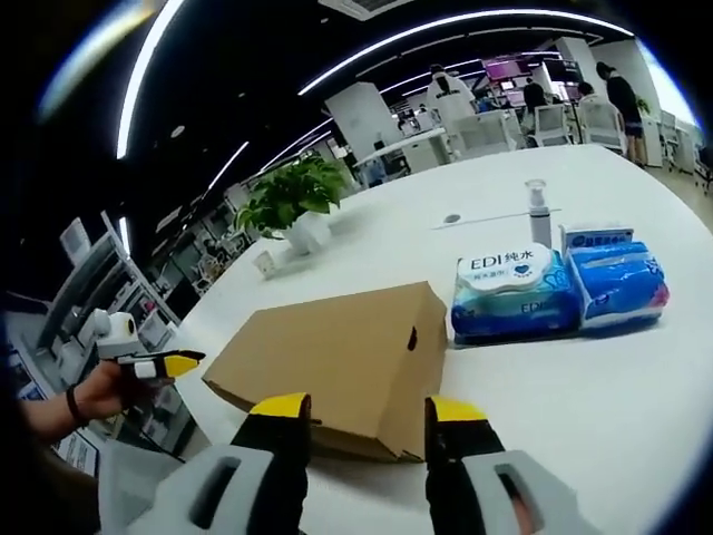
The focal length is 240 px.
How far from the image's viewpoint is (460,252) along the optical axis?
386 millimetres

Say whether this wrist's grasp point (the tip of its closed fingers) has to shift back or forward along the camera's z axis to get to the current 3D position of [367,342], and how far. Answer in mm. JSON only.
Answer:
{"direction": "forward", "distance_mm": 57}

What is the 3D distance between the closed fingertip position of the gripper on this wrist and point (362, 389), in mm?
32

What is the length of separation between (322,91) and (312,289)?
5468 mm

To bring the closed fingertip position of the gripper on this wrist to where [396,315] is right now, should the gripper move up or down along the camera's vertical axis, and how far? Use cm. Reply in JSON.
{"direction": "up", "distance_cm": 3.1}

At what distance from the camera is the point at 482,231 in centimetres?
40.0

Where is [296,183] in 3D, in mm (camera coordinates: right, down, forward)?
(-208, -309, 629)

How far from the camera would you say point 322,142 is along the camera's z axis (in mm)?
5141

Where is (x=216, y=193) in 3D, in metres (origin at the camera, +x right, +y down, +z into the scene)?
(-4.014, -2.512, 4.982)

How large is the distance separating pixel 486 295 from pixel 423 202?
51.1cm

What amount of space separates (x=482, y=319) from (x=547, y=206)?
16.6cm

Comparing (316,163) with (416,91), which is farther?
(416,91)

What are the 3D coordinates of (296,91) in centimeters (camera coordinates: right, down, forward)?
(-138.8, -386.5, 329.8)

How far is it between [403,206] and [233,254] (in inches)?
213.15

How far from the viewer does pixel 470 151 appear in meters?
1.678

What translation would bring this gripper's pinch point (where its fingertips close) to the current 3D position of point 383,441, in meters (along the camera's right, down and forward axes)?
(-0.001, 0.040, -0.004)

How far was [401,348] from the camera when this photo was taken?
0.167 meters

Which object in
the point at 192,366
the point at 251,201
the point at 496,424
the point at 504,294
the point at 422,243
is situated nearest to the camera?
the point at 496,424

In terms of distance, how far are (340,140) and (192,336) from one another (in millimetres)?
5627

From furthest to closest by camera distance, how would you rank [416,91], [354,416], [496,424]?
[416,91] > [496,424] > [354,416]

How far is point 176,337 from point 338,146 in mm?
5537

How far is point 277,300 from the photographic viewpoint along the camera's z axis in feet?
1.960

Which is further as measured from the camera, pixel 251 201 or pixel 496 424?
pixel 251 201

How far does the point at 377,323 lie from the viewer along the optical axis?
0.198 m

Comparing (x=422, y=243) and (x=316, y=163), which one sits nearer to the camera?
(x=422, y=243)

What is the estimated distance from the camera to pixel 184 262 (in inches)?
184.74

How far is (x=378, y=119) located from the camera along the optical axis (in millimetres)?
4292
